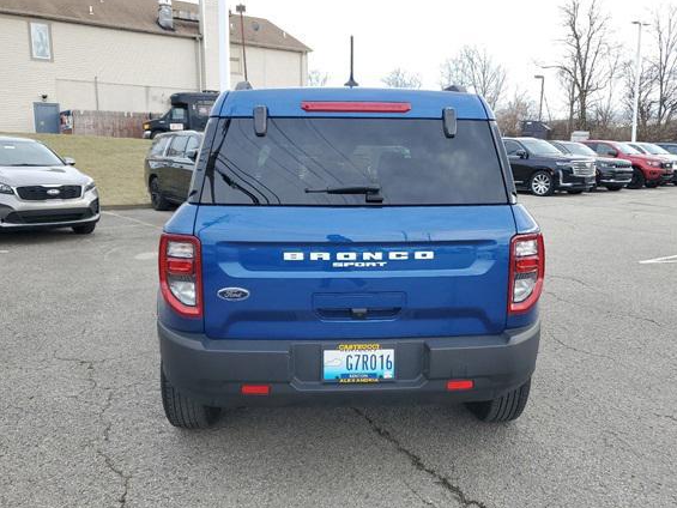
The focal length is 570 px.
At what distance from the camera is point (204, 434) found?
3307 mm

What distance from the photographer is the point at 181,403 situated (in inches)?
123

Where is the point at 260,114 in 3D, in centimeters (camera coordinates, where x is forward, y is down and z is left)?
(280, -68, 38)

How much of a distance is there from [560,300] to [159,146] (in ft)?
31.8

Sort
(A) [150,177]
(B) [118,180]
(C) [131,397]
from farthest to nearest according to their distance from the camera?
(B) [118,180] → (A) [150,177] → (C) [131,397]

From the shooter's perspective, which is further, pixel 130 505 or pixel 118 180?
pixel 118 180

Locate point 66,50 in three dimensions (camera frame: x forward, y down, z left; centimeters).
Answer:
(3339, -1185, 1586)

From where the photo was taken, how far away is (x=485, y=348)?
2.69m

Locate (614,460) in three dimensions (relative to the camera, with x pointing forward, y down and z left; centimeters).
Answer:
(305, 110, -147)

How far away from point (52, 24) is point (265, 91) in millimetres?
36433

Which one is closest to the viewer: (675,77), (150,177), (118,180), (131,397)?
(131,397)

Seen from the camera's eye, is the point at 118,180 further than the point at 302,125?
Yes

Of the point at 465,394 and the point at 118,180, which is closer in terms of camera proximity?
the point at 465,394

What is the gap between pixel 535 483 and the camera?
9.33 feet

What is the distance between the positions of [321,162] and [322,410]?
1.65m

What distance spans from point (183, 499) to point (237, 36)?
40.9m

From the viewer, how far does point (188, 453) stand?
3.11 meters

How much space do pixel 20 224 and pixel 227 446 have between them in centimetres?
720

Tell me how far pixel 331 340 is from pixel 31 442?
6.11ft

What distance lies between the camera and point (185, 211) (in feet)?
8.89

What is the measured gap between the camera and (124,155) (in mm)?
21674

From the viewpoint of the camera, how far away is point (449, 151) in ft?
9.33

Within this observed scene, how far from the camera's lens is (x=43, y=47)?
32842 mm
